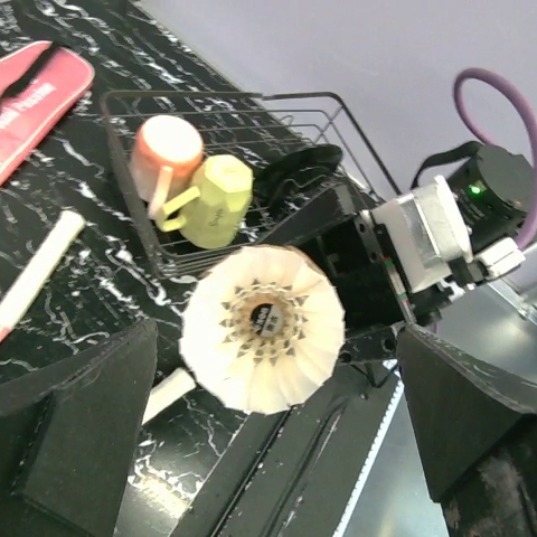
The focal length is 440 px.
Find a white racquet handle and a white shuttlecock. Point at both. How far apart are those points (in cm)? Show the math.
White racquet handle: pixel (47, 257), depth ≈ 50.8 cm
White shuttlecock: pixel (263, 319), depth ≈ 20.6 cm
Difference in the image plane ≈ 26.9 cm
Depth difference = 50.8 - 20.6 = 30.2 cm
Total distance = √(difference in the image plane² + depth difference²) = √(26.9² + 30.2²) = 40.4 cm
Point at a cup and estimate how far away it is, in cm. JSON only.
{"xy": [216, 201], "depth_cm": 52.9}
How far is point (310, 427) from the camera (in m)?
0.562
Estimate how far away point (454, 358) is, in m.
0.106
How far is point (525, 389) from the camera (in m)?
0.087
